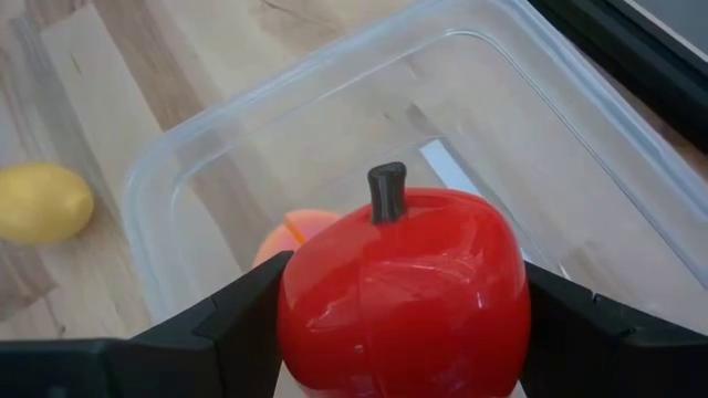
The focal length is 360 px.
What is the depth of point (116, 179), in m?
0.214
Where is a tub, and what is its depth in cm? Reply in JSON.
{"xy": [620, 189], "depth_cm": 17.8}
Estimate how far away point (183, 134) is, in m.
0.137
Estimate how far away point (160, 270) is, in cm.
12.2
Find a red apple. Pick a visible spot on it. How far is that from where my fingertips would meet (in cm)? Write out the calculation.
Where the fingertips would meet: at (389, 262), depth ≈ 10.9 cm
Red apple: at (404, 293), depth ≈ 6.3 cm
Forward = object depth − fingertip depth = 6.3 − 10.9 = -4.6 cm
Right of the fingertips ≈ -0.2 cm
Down from the fingertips ≈ -0.2 cm
Total distance = √(forward² + right² + down²) = √((-4.6)² + (-0.2)² + (-0.2)²) = 4.6 cm
